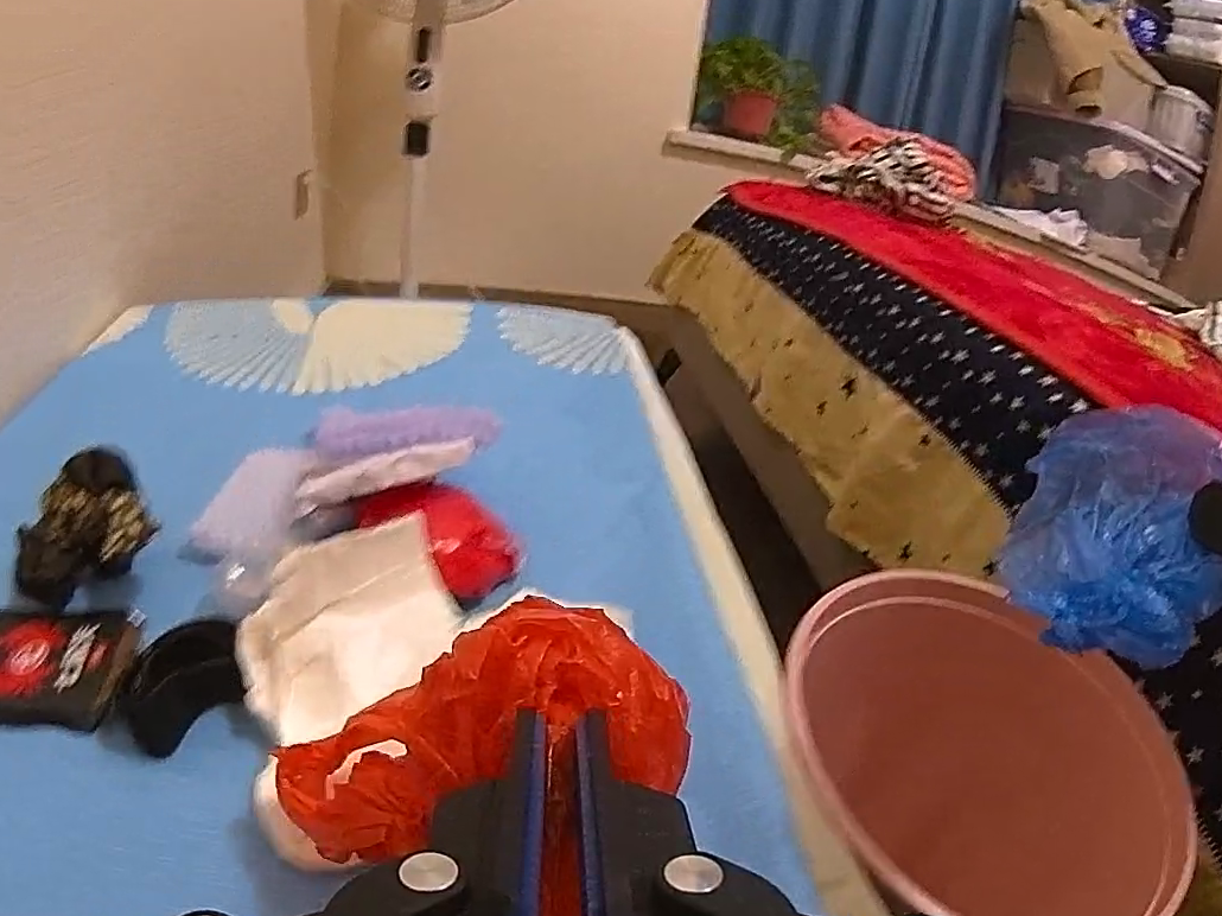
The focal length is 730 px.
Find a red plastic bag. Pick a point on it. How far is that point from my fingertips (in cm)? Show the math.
Where the fingertips would meet: pixel (561, 740), depth ≈ 13.1 cm
Red plastic bag: pixel (473, 552), depth ≈ 31.5 cm
Forward = object depth − fingertip depth = 31.5 − 13.1 = 18.4 cm
Right of the fingertips ≈ -3.8 cm
Down from the fingertips ≈ -3.3 cm
Total distance = √(forward² + right² + down²) = √(18.4² + (-3.8)² + (-3.3)²) = 19.1 cm
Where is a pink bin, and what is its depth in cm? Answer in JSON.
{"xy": [1007, 788], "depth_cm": 39.2}
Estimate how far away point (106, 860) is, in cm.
19.1
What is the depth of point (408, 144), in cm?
120.9
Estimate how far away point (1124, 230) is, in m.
1.64
